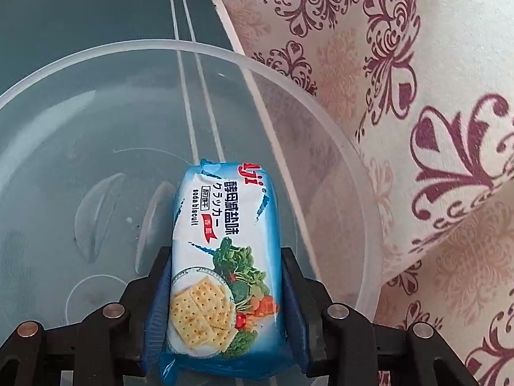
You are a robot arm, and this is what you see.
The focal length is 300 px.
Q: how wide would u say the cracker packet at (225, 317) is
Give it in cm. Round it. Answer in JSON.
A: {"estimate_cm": 4}
